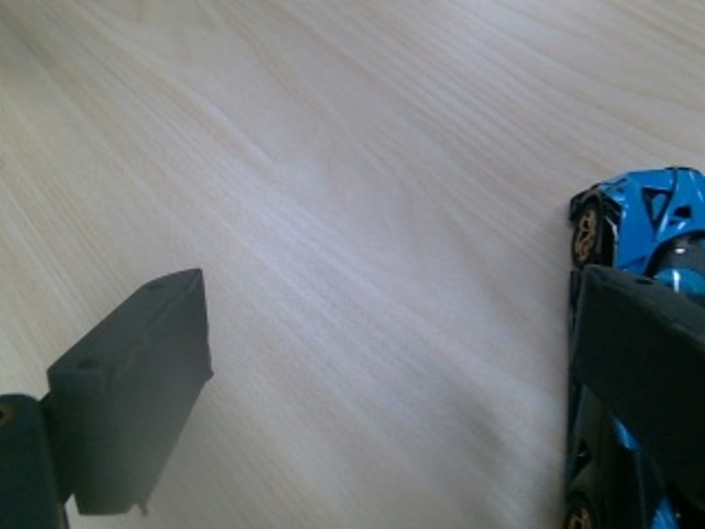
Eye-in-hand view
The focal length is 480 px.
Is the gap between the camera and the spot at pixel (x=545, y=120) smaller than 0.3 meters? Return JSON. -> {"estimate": true}
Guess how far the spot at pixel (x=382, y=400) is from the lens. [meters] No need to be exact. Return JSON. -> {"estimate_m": 0.14}
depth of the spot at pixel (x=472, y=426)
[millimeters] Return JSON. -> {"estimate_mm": 140}
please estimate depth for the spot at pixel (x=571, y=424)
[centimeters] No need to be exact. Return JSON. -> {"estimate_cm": 13}
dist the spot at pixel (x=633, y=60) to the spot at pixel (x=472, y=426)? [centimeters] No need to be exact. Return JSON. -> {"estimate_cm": 17}
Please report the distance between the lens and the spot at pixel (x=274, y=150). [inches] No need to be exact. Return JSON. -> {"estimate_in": 7}
